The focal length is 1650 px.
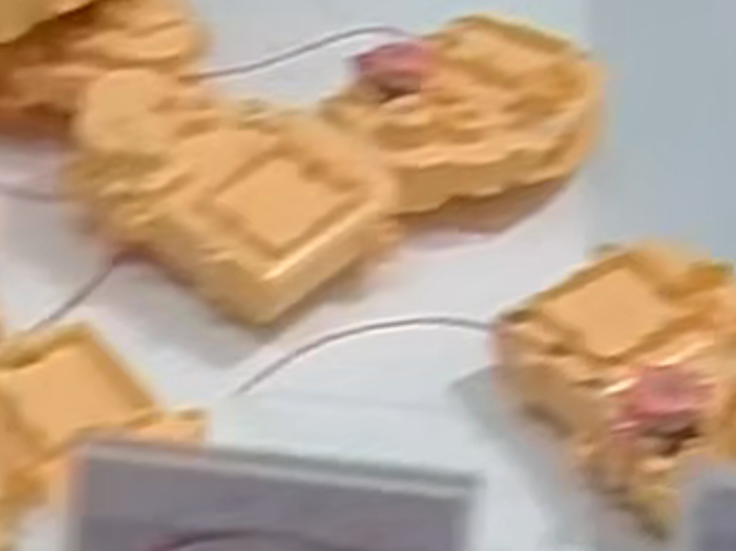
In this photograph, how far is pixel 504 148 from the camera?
533 mm

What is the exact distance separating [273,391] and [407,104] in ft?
0.355

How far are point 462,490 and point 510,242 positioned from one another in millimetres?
296

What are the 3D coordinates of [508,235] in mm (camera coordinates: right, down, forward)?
(46, -13, 547)

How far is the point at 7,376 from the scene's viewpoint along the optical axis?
1.382 feet

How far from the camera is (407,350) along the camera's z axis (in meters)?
0.486

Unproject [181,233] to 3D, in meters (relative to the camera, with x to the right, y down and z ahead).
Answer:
(-0.055, -0.012, 0.486)

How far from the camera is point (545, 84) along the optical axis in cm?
55.1

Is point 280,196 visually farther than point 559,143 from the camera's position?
No

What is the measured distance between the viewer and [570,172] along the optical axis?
1.829 ft

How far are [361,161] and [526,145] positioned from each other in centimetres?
6.0

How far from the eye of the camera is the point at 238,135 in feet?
1.667

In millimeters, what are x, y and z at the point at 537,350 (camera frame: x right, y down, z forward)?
(48, 21, 466)

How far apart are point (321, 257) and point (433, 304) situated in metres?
0.048

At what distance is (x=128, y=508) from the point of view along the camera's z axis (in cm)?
25.5

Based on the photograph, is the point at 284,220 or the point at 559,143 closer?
the point at 284,220

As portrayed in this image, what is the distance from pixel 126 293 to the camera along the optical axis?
1.642ft

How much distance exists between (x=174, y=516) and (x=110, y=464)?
0.043 ft

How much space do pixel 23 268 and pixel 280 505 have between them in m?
0.275

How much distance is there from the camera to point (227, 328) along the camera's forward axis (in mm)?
496
